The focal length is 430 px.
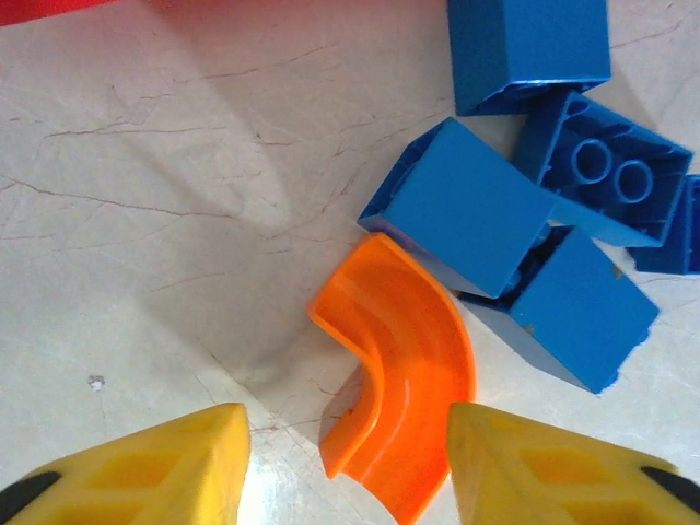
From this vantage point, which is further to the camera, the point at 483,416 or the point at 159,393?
the point at 159,393

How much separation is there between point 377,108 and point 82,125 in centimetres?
8.7

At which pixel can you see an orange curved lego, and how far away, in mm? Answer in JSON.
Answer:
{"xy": [410, 394], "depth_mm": 127}

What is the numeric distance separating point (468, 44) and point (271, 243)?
3.36 inches

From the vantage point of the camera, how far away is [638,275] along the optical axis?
0.158 meters

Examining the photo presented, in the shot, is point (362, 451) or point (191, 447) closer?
point (191, 447)

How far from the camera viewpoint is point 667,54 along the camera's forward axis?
6.14 inches

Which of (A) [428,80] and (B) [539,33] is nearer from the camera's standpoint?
(B) [539,33]

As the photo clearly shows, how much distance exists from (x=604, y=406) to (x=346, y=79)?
0.148 meters

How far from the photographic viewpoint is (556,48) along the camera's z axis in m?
0.114

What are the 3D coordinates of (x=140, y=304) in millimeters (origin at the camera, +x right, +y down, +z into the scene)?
(-60, 12, 126)

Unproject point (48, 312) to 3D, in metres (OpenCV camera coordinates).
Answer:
(-0.085, 0.014, 0.122)

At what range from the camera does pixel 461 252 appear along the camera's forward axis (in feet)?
0.365

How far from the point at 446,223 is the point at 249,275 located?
61 millimetres

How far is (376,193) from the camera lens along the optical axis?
0.450ft

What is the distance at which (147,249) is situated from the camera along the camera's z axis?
12.6cm

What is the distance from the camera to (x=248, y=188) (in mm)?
131

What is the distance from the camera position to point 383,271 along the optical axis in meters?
0.127
